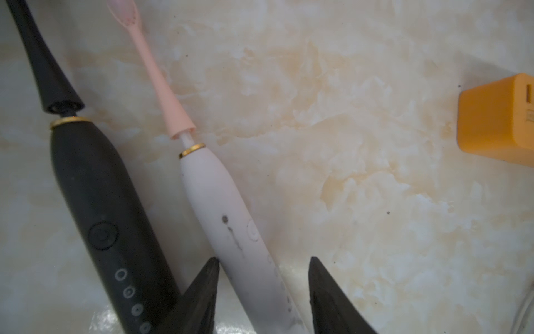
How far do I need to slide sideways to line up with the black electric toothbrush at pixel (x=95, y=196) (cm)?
left by 7.2
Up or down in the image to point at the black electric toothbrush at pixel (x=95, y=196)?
up
